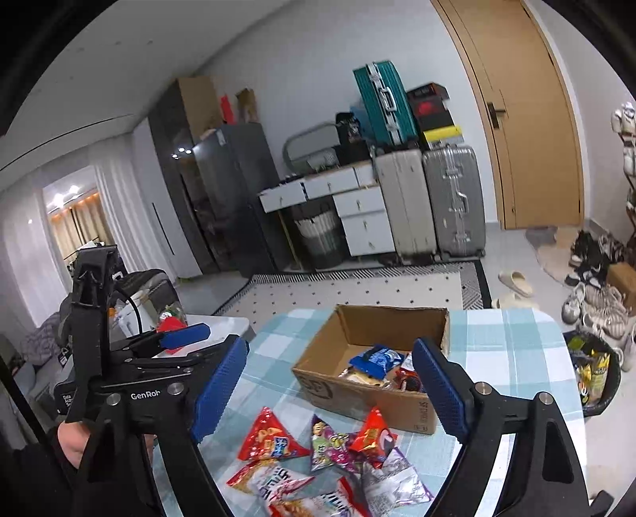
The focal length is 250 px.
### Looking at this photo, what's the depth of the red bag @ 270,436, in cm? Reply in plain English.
29 centimeters.

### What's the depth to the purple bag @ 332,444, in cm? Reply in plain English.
That's 28 centimeters.

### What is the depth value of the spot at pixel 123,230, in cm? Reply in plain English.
The depth is 274 centimeters.

